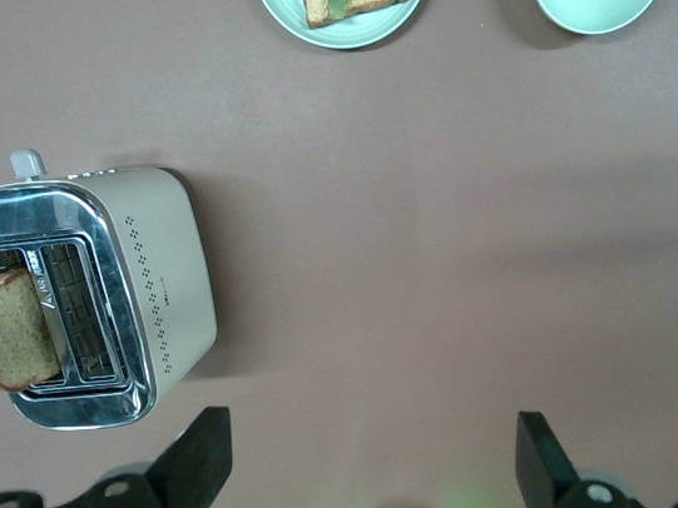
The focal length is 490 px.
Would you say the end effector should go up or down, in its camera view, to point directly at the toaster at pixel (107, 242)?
Up

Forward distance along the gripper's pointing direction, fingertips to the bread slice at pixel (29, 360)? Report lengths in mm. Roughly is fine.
About 283 mm

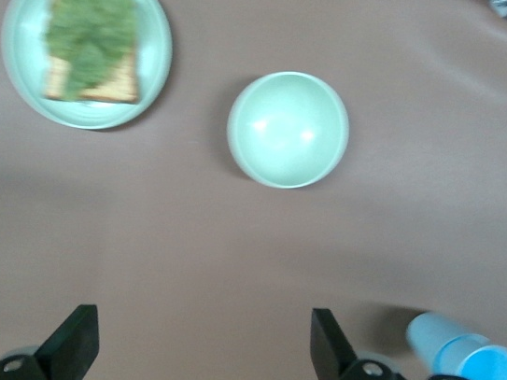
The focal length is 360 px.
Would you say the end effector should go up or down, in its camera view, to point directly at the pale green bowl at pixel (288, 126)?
Up

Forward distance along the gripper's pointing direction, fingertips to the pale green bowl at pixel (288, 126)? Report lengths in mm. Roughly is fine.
About 309 mm

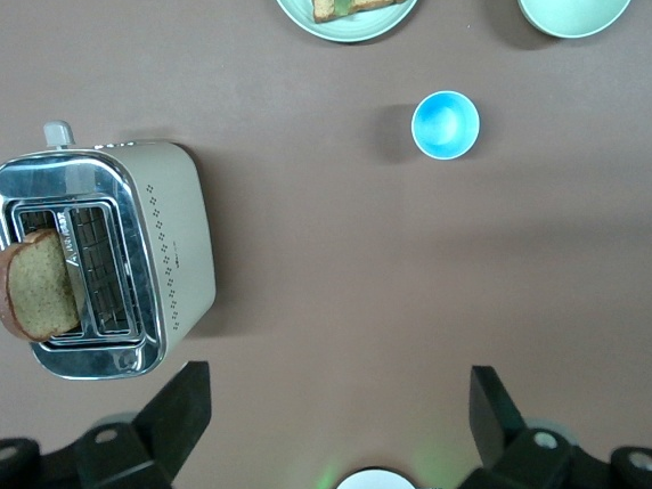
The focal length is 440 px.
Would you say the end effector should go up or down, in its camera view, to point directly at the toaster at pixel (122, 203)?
Up

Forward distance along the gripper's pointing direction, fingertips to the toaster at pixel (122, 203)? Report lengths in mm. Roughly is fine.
About 279 mm

